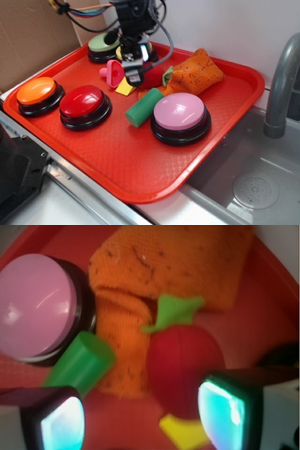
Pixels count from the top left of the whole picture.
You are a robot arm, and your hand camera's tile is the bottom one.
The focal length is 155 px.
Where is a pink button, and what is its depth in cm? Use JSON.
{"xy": [33, 305], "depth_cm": 9.2}
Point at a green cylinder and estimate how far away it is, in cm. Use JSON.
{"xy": [80, 365], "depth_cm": 8.7}
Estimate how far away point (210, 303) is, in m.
0.10
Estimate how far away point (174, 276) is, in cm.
8.7
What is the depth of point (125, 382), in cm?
10.5
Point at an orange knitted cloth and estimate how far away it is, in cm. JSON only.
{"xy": [173, 267], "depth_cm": 8.6}
